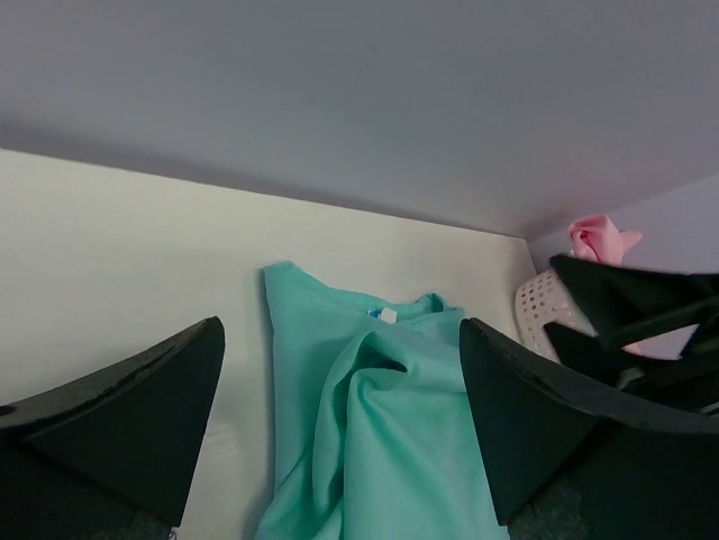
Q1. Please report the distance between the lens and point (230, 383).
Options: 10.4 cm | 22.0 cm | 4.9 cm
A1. 22.0 cm

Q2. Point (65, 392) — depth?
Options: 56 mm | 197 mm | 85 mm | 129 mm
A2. 85 mm

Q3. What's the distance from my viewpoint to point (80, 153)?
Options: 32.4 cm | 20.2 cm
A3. 20.2 cm

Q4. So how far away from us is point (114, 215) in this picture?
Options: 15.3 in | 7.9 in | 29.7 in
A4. 7.9 in

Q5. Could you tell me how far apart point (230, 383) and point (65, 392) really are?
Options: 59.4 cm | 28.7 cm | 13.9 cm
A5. 13.9 cm

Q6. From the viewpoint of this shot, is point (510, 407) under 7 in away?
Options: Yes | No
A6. Yes

